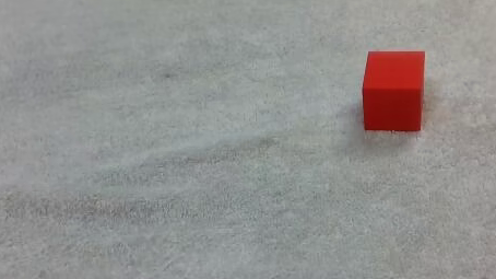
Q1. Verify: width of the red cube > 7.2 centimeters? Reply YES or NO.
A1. NO.

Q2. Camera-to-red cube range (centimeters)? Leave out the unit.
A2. 43

